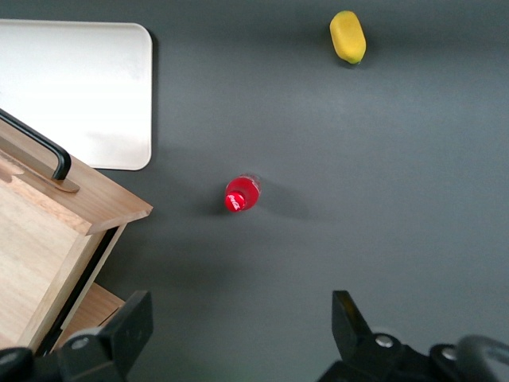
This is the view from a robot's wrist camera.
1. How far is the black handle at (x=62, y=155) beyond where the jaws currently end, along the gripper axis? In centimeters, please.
18.1 centimeters
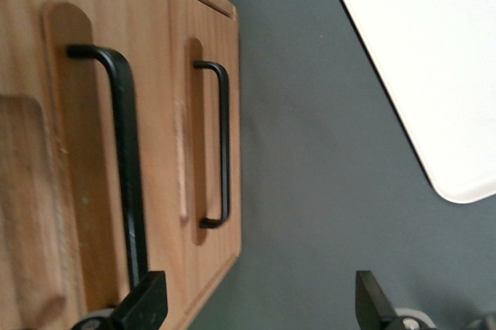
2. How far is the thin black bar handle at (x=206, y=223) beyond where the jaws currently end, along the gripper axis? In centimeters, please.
18.6 centimeters
